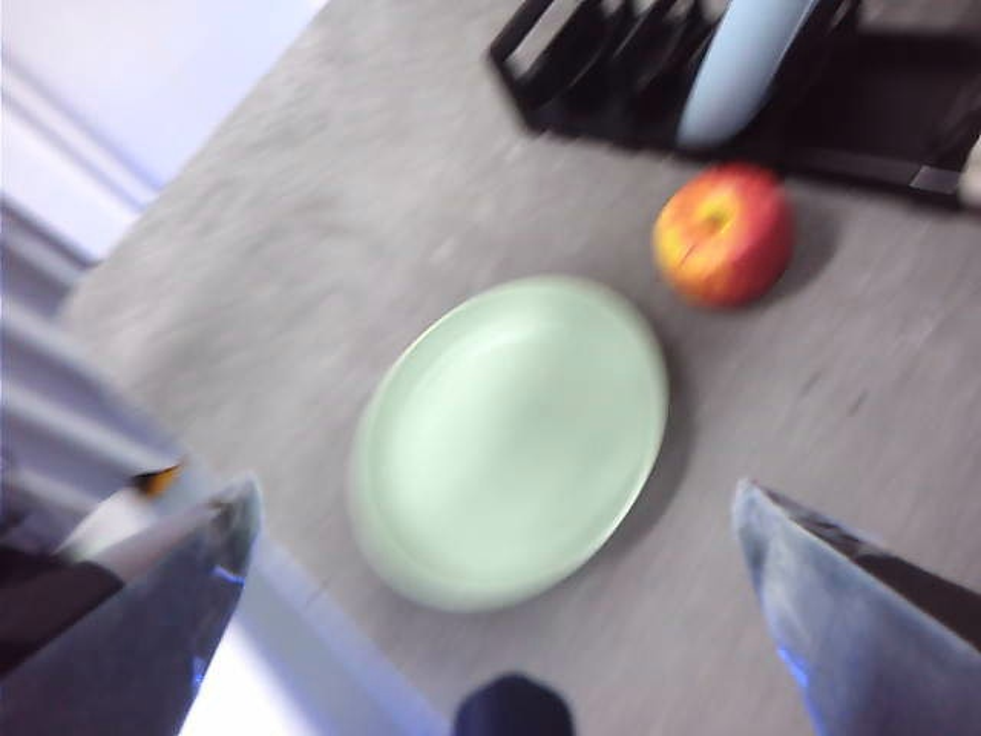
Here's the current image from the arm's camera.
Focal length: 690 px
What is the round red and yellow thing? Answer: An apple
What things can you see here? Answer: There is a pale green plate, a red and yellow apple, and a black rack with a light blue object in it, on a grey surface.
will need to grip the plate at (x=514, y=437), how wide is it
Measure in centimetres. Use a full sentence. Answer: The plate at (x=514, y=437) is approximately 23 cm in width.
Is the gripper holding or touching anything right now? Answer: No, nothing
